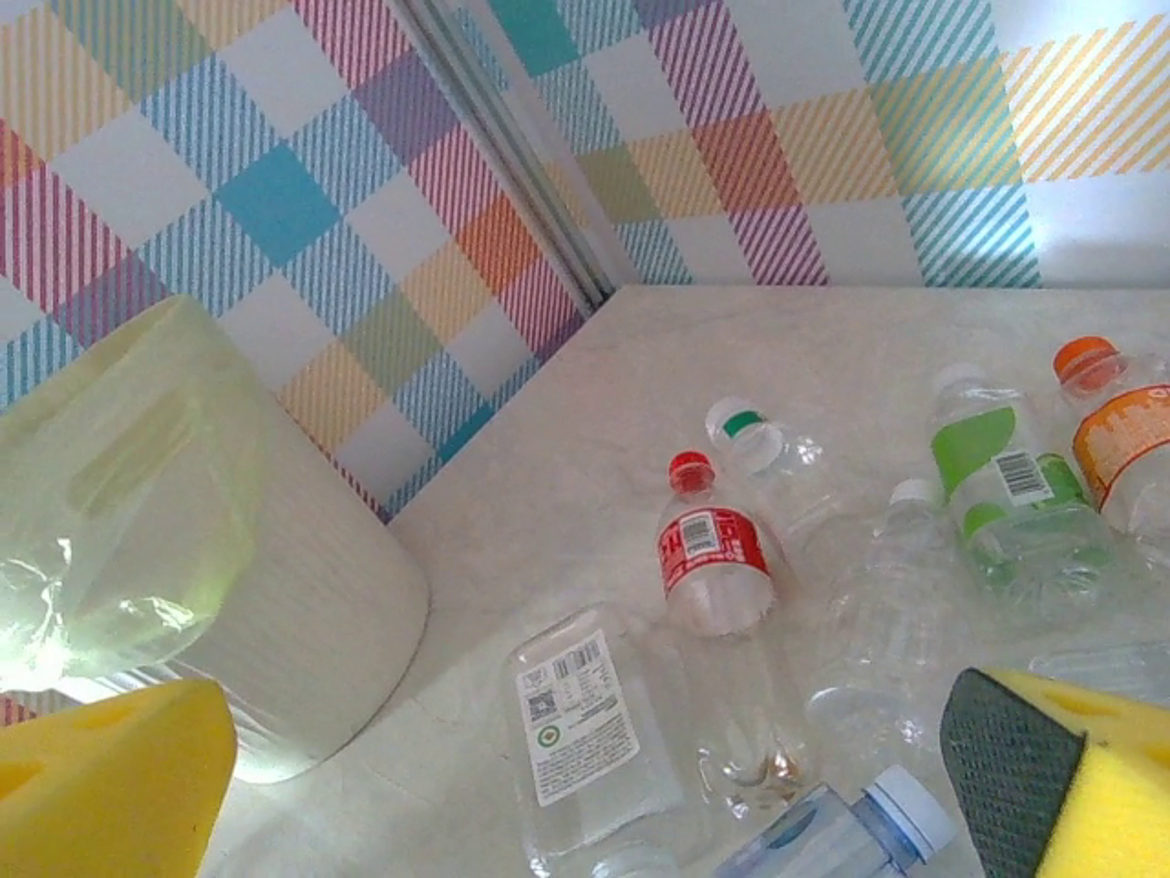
Looking at the red label @ (713, 535) and the white cap @ (907, 803), the one further back is the red label.
The real width of the white cap @ (907, 803) is roughly 17 millimeters.
